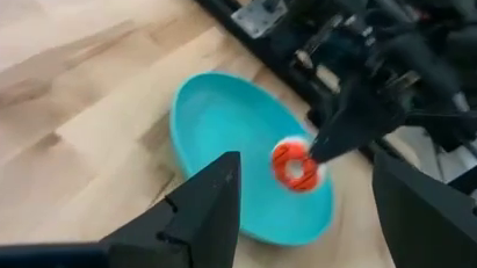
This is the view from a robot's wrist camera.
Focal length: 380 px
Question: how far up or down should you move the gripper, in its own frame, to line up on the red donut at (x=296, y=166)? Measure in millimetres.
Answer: Down by 105 millimetres

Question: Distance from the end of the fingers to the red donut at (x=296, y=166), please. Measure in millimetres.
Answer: About 219 millimetres

